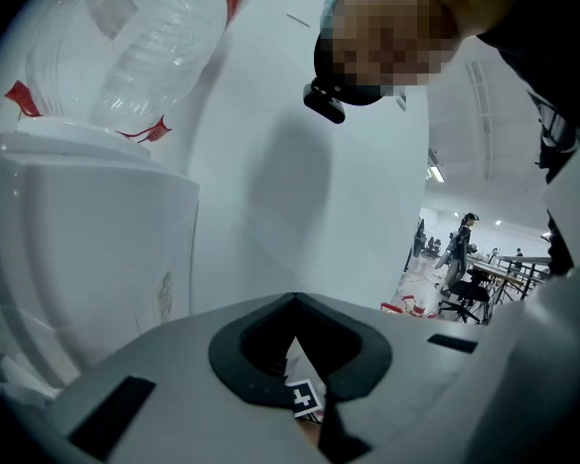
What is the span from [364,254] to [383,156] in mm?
356

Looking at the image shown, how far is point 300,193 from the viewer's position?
33.7cm

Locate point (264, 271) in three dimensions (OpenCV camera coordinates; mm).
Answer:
(-61, 96, 354)

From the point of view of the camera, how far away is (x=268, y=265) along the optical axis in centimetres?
35.4

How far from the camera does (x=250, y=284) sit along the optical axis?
348 mm

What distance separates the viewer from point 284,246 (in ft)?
1.178

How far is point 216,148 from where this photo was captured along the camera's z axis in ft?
0.786

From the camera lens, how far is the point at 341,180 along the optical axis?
37.5 cm

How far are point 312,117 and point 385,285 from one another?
778mm

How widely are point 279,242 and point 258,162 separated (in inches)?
7.24

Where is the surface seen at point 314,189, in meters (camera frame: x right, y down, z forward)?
(0.059, -0.103, 0.349)

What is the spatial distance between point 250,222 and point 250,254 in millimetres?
75

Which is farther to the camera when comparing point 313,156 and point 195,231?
point 313,156

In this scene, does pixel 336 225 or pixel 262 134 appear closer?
pixel 262 134

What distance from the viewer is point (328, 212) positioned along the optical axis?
0.385 m

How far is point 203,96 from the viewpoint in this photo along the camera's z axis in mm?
195

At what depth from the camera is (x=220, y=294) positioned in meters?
0.323

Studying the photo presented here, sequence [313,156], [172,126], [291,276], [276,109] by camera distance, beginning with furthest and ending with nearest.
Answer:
[291,276], [313,156], [276,109], [172,126]

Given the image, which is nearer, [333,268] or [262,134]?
[262,134]

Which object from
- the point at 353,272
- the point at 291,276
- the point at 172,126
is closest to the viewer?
the point at 172,126

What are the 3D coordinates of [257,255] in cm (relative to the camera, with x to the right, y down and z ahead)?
(-7.3, 5.4, 33.5)

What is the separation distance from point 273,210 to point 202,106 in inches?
10.03

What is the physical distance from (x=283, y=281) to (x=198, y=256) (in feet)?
0.706
